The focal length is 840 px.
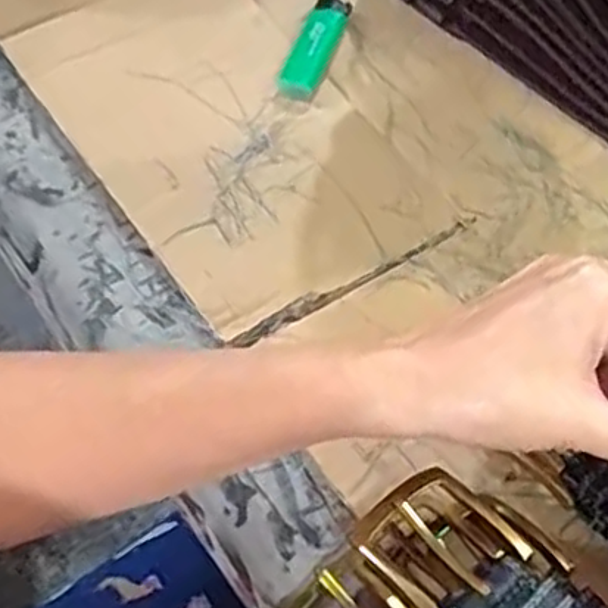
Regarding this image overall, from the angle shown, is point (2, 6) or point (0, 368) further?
point (2, 6)

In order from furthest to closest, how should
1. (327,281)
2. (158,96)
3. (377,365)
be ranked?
(158,96) → (327,281) → (377,365)

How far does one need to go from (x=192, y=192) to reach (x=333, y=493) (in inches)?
7.44

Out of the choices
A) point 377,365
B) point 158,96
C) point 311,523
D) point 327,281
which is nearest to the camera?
point 377,365

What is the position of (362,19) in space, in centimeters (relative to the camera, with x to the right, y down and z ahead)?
(3.9, -18.1, 54.9)

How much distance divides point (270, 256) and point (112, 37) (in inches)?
7.69

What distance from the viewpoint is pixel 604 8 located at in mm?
465

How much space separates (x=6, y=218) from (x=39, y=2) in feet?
0.504

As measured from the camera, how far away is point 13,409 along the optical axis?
0.302 m

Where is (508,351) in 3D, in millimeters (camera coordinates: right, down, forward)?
(71, 16, 284)

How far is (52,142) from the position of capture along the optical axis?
51.1 cm

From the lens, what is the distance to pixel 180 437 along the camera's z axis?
0.980ft

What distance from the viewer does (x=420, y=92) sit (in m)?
0.516

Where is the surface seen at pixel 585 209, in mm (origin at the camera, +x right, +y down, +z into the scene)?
(156, -52, 457)

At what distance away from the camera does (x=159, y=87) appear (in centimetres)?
52.3

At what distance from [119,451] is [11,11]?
35.5 centimetres

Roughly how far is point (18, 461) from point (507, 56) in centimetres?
37.4

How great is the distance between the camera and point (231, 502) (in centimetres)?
38.2

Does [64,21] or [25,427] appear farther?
[64,21]

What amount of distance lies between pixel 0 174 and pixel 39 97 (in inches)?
2.31

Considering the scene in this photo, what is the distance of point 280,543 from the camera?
362 mm

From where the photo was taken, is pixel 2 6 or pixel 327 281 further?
pixel 2 6

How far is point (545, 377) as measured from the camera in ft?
0.933
